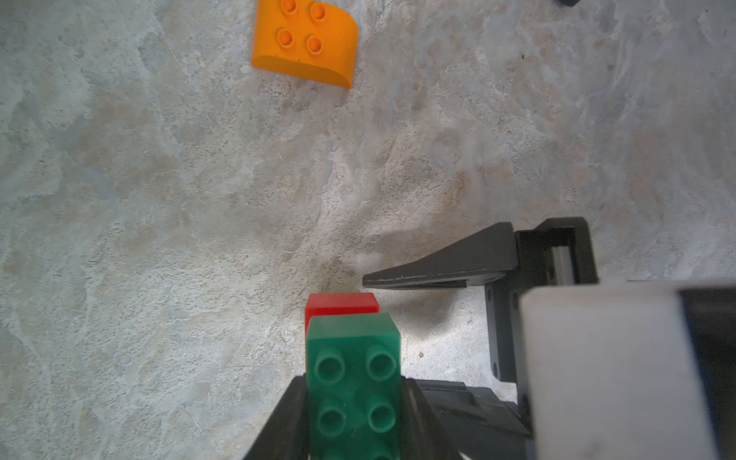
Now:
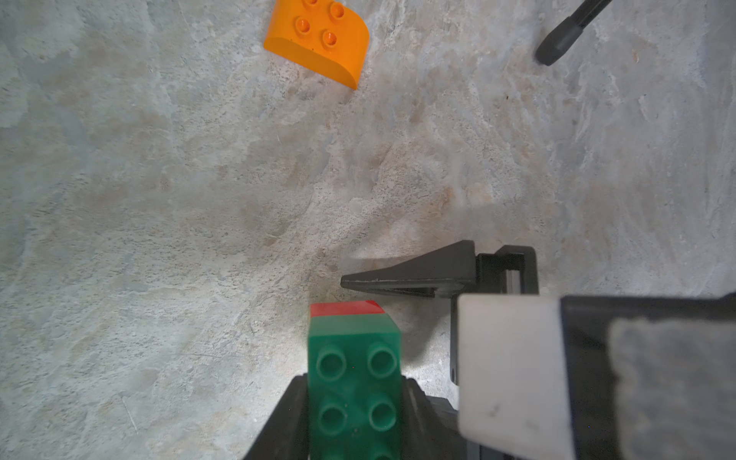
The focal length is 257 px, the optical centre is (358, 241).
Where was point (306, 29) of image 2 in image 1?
[289, 41]
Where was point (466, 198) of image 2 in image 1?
[483, 180]
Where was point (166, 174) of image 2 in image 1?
[185, 210]
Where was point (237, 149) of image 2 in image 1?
[243, 174]
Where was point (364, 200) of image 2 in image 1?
[373, 202]
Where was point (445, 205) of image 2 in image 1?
[460, 191]
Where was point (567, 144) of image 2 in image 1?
[602, 96]
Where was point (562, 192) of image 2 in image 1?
[599, 153]
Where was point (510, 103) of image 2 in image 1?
[527, 62]
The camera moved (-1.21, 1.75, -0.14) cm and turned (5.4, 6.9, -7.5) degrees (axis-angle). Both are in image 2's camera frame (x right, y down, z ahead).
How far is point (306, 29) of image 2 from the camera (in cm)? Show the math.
In image 1: (289, 41)
Lens distortion: small, but non-square pixels can throw off triangulation
Estimated depth: about 14.0 cm
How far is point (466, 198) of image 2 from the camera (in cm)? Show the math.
In image 1: (483, 180)
Lens distortion: small
Without the rotation = (483, 180) rotated by (-5.4, -6.9, 7.5) degrees = (450, 221)
Disparity in y = 221 - 198 = 23 px
Pixels from centre = 221 - 241 = -20 px
Depth = (focal length * move down - pixels from centre * move ahead) / disparity = (257 * 1.75 - (-20) * (-0.14)) / 23 = (449.75 - 2.8) / 23 = 446.95 / 23 = 19.4 cm
